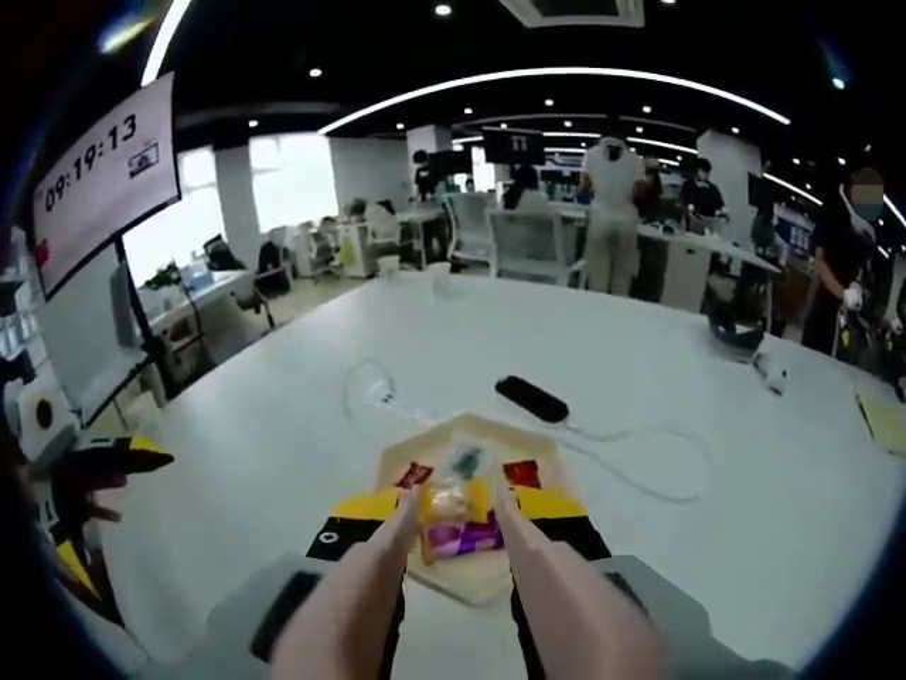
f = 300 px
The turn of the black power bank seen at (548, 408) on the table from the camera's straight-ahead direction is 37°.
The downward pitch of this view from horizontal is 29°.
